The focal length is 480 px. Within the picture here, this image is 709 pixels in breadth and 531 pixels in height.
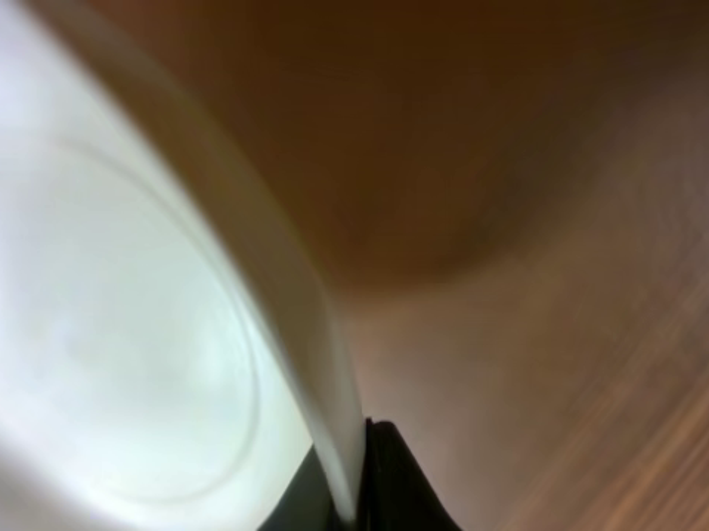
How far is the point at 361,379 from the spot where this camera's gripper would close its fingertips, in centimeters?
16.2

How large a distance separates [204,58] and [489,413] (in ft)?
0.80

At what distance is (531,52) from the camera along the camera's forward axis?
21.3 cm

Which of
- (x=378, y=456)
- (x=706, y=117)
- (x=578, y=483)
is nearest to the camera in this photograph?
(x=378, y=456)

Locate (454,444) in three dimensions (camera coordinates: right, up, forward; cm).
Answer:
(5.1, -9.1, 24.2)

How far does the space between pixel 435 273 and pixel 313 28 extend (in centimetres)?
14.0

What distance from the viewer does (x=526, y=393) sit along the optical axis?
228mm

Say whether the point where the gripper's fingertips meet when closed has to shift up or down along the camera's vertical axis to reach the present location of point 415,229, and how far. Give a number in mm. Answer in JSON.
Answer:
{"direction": "up", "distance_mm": 52}

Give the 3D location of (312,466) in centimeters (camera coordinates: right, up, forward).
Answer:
(-0.6, -3.0, 7.0)

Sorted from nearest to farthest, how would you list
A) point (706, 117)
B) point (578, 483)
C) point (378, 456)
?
point (378, 456) < point (706, 117) < point (578, 483)

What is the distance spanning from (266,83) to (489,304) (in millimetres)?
164

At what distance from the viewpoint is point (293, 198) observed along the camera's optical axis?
10.14 inches

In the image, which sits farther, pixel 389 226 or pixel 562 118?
pixel 389 226

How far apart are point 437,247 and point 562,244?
5.7cm

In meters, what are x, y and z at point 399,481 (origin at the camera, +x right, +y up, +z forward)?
(0.006, -0.030, 0.067)

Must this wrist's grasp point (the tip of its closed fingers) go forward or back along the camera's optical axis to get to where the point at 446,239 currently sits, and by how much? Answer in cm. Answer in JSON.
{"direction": "forward", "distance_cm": 13.8}

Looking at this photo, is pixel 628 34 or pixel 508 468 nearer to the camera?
pixel 628 34

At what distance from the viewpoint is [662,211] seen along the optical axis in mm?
202

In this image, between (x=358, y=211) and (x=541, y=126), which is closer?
(x=541, y=126)

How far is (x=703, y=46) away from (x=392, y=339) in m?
0.19

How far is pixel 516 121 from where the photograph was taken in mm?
218

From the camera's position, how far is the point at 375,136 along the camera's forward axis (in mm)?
240

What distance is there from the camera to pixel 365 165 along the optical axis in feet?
0.80

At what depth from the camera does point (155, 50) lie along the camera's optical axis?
275 mm

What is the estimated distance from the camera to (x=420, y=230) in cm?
23.7

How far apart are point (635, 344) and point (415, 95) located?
6.07 inches

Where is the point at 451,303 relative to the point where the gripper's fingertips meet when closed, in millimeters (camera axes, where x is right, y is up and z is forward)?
(45, 16, 141)
